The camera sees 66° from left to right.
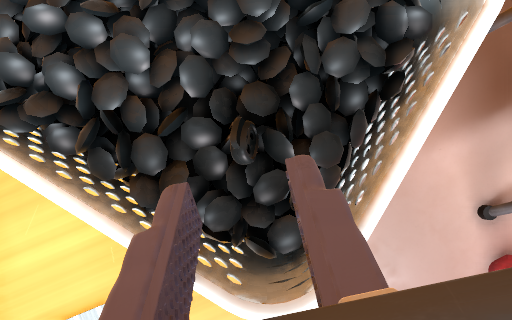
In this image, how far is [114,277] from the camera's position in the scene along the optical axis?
0.31m

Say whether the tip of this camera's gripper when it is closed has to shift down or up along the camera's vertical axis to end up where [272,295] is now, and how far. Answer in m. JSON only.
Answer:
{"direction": "down", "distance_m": 0.053}

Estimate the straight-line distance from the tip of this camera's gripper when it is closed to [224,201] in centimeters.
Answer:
5.6

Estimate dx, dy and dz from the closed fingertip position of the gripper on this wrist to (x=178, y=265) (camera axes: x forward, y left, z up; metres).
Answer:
(-0.040, 0.017, -0.018)

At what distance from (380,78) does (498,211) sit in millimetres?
671

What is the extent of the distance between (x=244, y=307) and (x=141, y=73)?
12.9cm

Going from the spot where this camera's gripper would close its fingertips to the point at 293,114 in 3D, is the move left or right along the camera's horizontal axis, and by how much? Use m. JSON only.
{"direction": "right", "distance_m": 0.025}

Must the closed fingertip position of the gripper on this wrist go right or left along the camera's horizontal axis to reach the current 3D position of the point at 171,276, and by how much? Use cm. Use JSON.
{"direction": "left", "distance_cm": 1.8}

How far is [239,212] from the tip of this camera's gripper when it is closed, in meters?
0.06

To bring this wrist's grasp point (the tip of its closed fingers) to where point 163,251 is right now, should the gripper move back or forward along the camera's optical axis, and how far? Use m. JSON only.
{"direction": "back", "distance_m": 0.041}

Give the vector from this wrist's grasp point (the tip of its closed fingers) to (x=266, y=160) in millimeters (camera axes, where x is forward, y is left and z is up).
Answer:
(54, -11, 12)

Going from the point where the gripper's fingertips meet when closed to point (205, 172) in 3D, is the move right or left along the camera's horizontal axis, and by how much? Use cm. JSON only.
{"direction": "left", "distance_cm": 2.1}

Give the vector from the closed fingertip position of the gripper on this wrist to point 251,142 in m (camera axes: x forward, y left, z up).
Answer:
(0.045, -0.003, 0.021)

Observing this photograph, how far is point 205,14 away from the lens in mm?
219

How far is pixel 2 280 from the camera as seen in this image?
318 millimetres

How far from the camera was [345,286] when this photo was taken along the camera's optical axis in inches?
3.24

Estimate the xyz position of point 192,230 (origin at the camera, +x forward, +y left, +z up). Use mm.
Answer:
(139, 22, -25)

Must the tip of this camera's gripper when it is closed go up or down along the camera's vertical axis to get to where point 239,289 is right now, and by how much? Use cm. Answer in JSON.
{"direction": "down", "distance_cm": 5.1}

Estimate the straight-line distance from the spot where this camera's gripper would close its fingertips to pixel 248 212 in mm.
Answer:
61

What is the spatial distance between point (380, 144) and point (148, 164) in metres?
0.12
